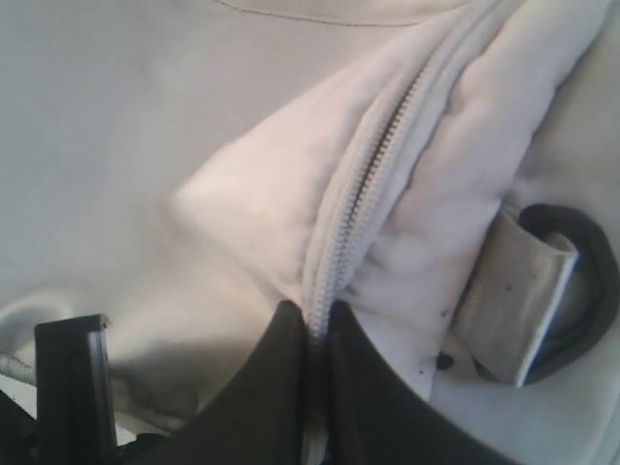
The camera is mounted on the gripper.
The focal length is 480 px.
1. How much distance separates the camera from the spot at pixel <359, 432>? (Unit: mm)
65 mm.
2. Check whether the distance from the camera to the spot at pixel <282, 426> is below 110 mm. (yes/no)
Yes.
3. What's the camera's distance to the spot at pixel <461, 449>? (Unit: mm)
61 mm.
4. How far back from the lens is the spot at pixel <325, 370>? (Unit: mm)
95 mm.
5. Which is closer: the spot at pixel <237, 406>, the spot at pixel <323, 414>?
The spot at pixel <237, 406>.
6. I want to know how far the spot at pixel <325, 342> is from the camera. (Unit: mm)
98 mm.
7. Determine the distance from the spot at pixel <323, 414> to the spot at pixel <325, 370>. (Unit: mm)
12 mm.
